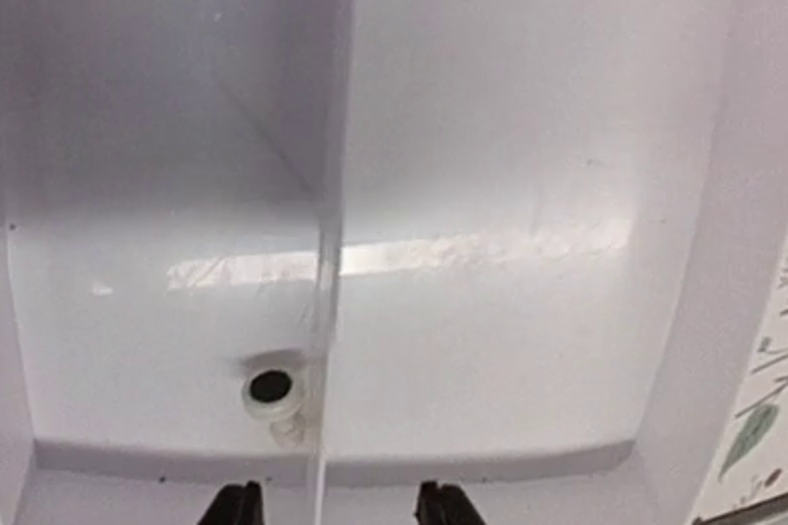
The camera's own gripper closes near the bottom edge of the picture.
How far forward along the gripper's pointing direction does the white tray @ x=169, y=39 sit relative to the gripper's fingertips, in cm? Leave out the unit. 8.1
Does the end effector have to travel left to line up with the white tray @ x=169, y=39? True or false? True.
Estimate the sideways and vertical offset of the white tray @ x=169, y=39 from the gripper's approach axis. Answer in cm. left 3.8; up 4.9
